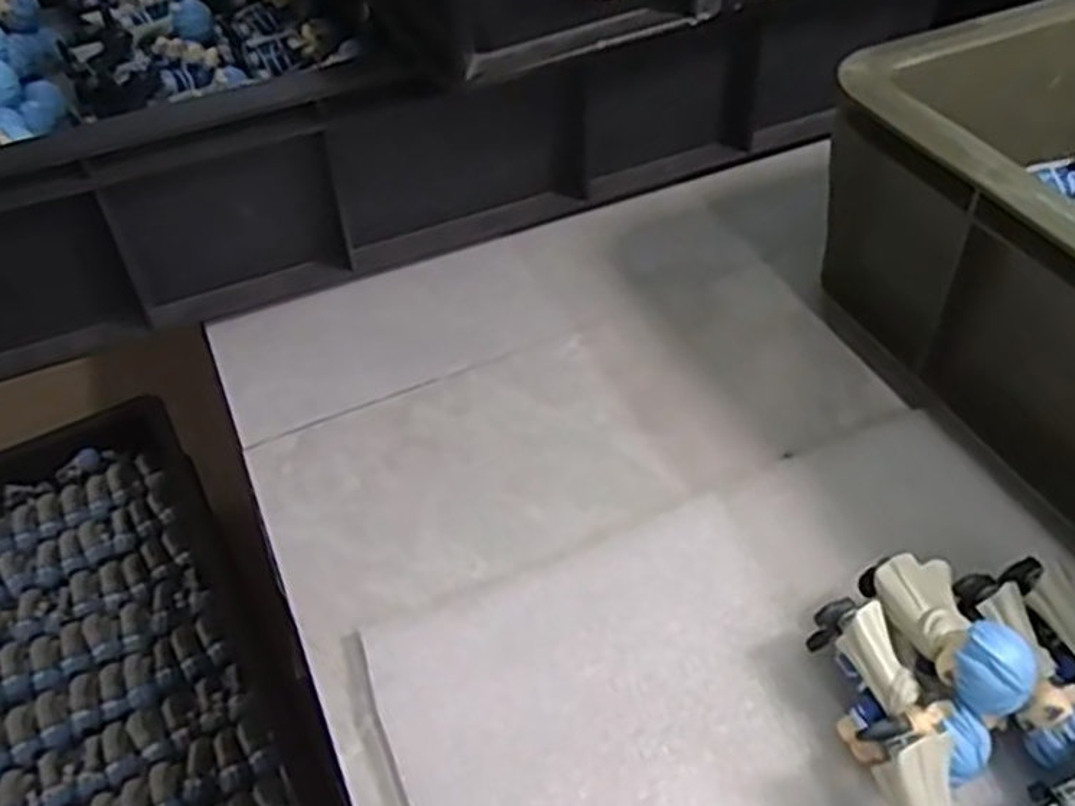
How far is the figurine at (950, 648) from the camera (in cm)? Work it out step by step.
Edge pixels: (883, 560), (1028, 705)
Actual size ≈ 6.8 cm
Size in the image = √((1028 - 883)² + (705 - 560)²) = 205 px
Focal length ≈ 990 px
Distance = focal length × actual size / size in the image = 990 × 6.8 / 205 = 32.8 cm
